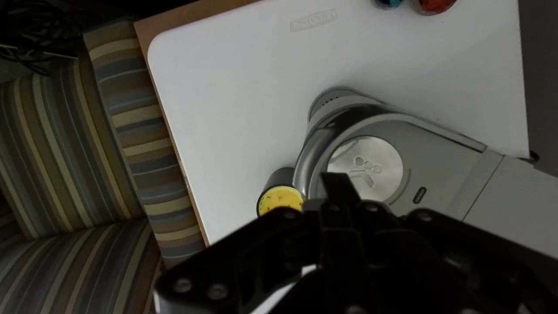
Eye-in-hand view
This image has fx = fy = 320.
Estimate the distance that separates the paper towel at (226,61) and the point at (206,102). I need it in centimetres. no paper towel in this image
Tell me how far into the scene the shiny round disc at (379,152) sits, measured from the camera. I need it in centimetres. 25.4
